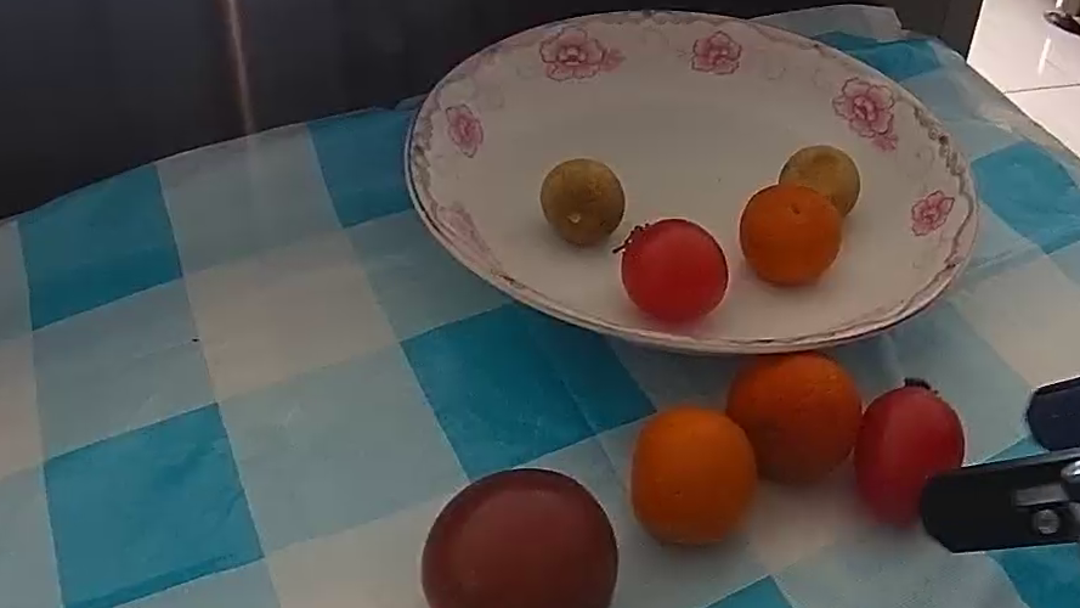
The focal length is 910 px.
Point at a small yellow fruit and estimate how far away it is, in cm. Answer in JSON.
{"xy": [824, 170], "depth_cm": 26.2}
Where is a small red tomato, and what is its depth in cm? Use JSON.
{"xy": [911, 433], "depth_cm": 20.6}
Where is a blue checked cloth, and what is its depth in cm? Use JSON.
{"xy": [156, 433], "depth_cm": 23.1}
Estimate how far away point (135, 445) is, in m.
0.228
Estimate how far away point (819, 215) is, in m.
0.245
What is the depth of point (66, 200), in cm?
27.6
